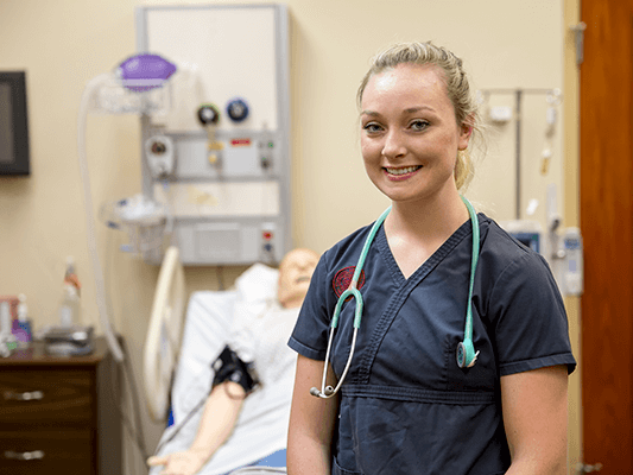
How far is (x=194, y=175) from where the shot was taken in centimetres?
266

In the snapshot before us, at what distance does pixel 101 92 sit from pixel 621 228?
2219 mm

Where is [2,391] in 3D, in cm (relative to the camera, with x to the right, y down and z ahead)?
(-121, 59, 238)

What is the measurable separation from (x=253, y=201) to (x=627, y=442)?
6.24ft

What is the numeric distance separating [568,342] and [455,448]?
20 centimetres

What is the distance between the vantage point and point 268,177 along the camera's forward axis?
2.66 m

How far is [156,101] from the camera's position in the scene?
2.52 m

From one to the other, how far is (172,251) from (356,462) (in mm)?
1791

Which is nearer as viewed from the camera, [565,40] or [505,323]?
[505,323]

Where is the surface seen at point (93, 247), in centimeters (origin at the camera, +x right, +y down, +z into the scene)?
(-89, 4, 247)

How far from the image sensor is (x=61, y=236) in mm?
2800

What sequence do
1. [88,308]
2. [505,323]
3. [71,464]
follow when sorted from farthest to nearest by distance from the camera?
1. [88,308]
2. [71,464]
3. [505,323]

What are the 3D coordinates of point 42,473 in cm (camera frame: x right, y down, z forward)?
(-105, 90, 238)

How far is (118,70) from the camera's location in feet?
7.95

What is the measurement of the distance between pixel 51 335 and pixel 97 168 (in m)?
0.77

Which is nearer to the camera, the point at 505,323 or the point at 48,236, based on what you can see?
the point at 505,323

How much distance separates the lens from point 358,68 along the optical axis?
2736 mm

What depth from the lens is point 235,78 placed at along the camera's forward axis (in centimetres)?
261

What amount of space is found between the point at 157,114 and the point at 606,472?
2.45 m

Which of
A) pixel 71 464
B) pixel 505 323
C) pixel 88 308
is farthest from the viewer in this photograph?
pixel 88 308

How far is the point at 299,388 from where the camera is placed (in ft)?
3.15

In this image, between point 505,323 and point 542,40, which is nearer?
point 505,323

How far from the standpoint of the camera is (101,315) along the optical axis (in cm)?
252
